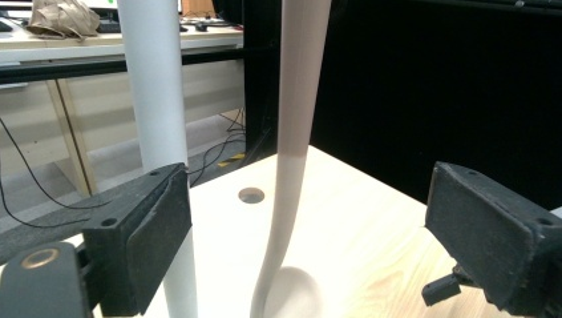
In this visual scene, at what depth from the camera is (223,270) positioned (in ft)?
1.301

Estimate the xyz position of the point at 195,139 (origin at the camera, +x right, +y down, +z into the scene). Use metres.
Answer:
(-0.602, -0.141, 2.041)

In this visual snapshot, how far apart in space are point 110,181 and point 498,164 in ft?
5.884

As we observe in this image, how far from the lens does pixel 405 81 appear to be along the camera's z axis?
117.6 cm

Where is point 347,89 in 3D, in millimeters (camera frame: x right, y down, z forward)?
(315, -327, 1365)

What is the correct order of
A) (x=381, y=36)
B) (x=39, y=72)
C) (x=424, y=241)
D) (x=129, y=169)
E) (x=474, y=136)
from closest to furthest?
(x=424, y=241) → (x=39, y=72) → (x=474, y=136) → (x=381, y=36) → (x=129, y=169)

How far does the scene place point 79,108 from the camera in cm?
126.7

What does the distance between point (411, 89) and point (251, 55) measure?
714 mm

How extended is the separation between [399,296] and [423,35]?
1025mm

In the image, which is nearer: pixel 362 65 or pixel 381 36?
pixel 381 36

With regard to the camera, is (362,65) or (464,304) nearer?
(464,304)

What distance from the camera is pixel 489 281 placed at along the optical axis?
2.75 inches

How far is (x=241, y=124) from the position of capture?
2241 mm

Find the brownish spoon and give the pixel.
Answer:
(295, 152)

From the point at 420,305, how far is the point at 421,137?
95.4 centimetres

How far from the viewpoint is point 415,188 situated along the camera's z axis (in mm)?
1281

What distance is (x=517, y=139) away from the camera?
0.980 metres

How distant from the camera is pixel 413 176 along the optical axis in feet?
4.163
